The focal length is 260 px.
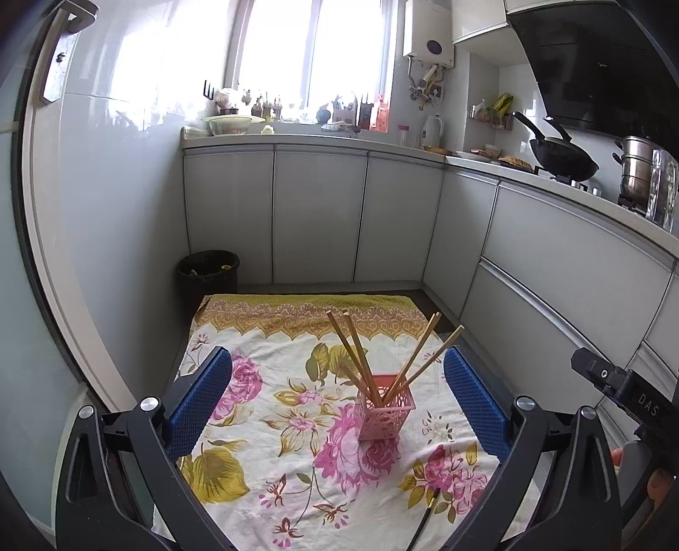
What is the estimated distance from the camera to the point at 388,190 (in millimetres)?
1154

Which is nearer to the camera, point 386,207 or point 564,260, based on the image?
point 564,260

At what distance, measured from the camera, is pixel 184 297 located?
906mm

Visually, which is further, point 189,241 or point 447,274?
point 447,274

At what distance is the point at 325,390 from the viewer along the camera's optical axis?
471 millimetres

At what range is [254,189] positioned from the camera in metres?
1.023

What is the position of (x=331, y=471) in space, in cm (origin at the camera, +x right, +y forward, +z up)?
(-1.3, 32.1, -29.7)

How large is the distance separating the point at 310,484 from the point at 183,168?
115.5 centimetres

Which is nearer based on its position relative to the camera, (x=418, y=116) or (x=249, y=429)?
(x=249, y=429)

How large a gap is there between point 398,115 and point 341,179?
0.838 m

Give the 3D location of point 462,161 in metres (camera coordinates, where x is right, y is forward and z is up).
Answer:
(0.539, 0.980, 0.510)

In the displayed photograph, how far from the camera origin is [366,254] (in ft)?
4.237

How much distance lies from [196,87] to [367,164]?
2.975ft

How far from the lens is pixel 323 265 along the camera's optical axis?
1.266 meters

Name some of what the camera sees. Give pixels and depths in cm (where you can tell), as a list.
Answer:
- floral cloth (272, 449): 34.2 cm
- black bin (208, 274)
- pink lattice holder (385, 413): 34.3 cm
- dark chopstick (425, 519)

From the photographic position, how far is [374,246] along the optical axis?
50.26 inches

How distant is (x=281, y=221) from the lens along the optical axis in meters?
1.115

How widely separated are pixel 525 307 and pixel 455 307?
0.424 metres
